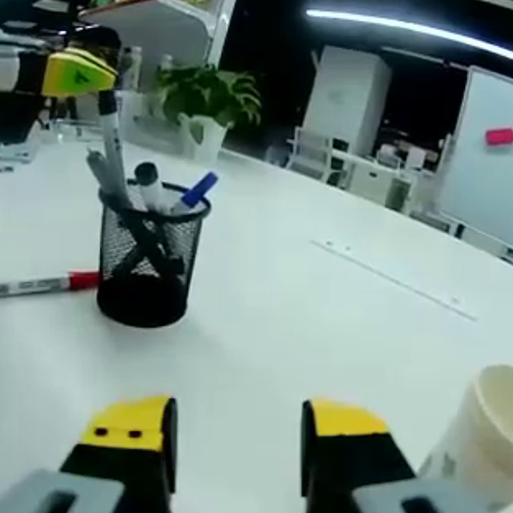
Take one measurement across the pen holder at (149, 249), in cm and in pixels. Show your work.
Real size: about 7.3 cm
Edge pixels: (101, 245), (193, 268)
Apparent size = sqrt((193 - 101)^2 + (268 - 245)^2) = 95 px
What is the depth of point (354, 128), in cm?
514.8
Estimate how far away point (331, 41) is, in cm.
501.0
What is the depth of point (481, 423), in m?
0.10
